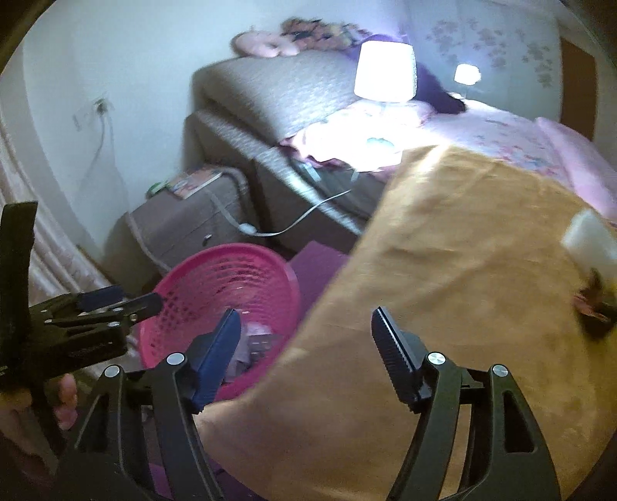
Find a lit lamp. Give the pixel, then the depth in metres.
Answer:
[385,73], 0.494 metres

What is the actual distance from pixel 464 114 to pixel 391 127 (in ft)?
2.359

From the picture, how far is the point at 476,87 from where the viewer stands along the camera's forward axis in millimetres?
1947

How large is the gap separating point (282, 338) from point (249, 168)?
30.24 inches

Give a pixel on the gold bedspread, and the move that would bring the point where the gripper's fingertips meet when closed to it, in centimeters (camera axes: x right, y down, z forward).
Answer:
[443,270], offset (10.4, -2.4, 3.1)

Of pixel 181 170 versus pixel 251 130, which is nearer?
pixel 251 130

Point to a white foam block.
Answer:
(590, 239)

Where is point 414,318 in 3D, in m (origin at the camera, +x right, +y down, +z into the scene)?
(0.070, 0.042, 0.140)

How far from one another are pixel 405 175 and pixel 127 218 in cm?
96.2

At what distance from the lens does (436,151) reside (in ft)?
1.009

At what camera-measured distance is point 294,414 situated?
11.2 centimetres

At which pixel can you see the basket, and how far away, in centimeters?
(223, 278), 33.7 centimeters

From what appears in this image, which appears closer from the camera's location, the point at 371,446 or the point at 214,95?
the point at 371,446

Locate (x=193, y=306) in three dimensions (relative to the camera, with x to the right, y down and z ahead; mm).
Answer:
(-172, 80, 327)

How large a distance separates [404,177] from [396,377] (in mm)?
298

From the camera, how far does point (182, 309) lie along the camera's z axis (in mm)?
313

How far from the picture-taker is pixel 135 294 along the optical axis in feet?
3.122

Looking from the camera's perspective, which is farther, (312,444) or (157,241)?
(157,241)

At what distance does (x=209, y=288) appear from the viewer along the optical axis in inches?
13.25

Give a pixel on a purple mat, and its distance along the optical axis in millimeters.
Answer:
(316, 266), 508 millimeters

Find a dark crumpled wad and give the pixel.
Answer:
(595,308)

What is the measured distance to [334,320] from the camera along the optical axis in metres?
0.150

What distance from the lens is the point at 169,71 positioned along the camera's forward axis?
0.675 meters
